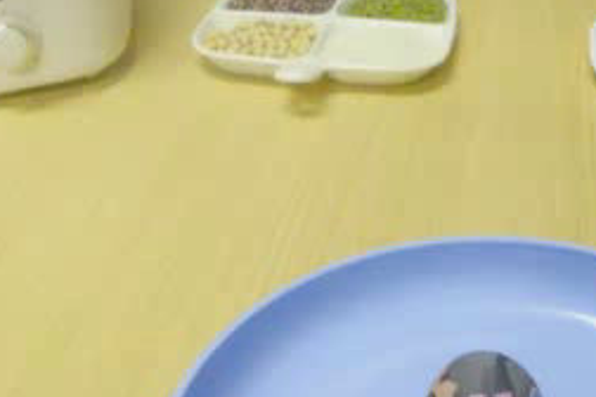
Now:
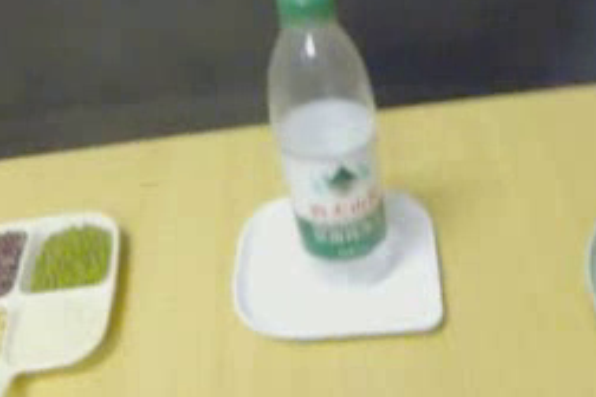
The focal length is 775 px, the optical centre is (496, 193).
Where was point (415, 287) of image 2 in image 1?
out of view
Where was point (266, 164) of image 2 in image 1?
out of view
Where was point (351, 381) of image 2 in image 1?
out of view
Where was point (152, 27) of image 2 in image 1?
out of view
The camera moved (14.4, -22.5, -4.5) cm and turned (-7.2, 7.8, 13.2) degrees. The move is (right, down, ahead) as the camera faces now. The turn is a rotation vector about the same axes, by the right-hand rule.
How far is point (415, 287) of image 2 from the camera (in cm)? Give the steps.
In image 1: out of view, so can't triangulate
Estimated depth ≈ 51.6 cm
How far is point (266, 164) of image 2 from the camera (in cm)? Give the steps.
In image 1: out of view, so can't triangulate
Estimated depth ≈ 62.5 cm
